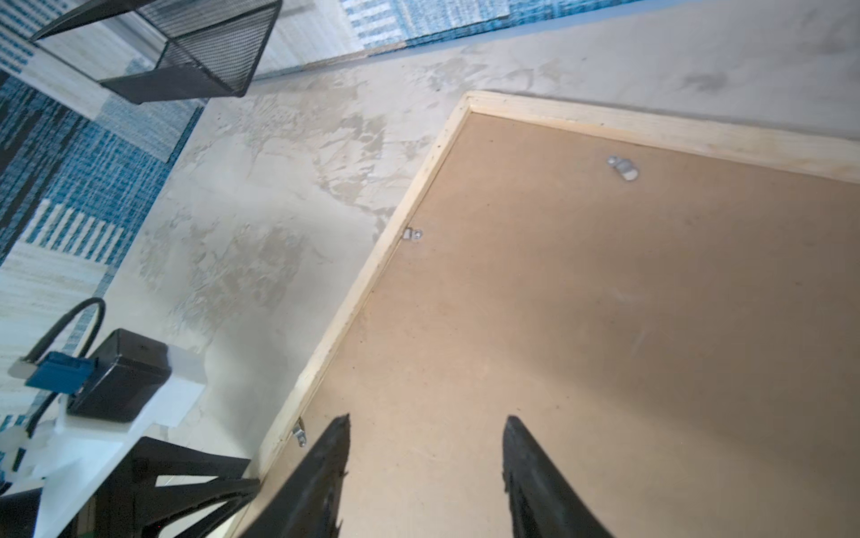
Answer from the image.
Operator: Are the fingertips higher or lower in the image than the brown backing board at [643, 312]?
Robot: Lower
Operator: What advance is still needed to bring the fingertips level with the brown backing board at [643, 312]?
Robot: 80 mm
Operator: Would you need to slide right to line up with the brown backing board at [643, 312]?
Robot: Yes
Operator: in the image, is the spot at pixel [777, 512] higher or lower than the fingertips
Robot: Lower
